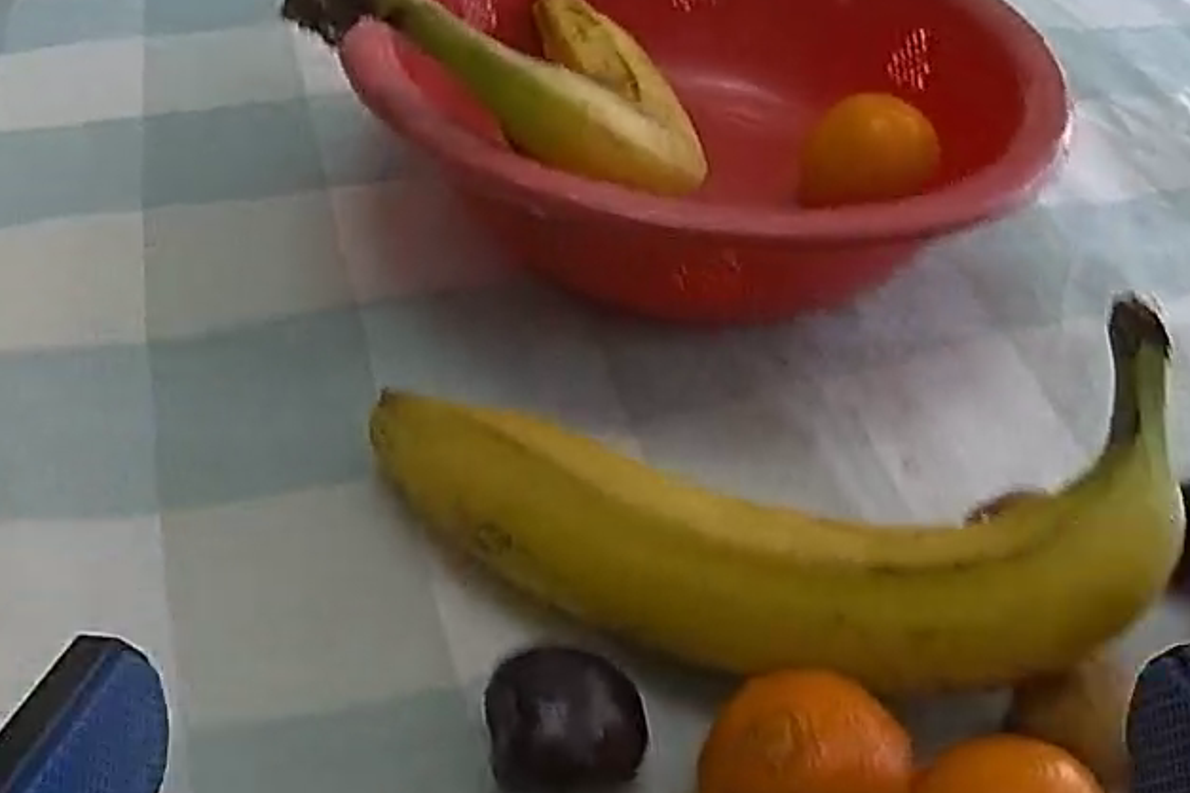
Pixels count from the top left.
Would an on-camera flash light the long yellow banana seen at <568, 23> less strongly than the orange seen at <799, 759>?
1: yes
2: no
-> 1
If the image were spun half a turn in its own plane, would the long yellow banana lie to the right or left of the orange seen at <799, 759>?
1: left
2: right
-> 2
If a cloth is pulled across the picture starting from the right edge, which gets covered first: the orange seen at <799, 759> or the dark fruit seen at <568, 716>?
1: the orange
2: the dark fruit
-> 1
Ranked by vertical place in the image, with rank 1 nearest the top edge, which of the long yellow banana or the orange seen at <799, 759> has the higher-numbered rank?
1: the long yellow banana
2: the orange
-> 2
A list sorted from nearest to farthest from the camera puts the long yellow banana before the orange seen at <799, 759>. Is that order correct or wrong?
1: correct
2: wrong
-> 2
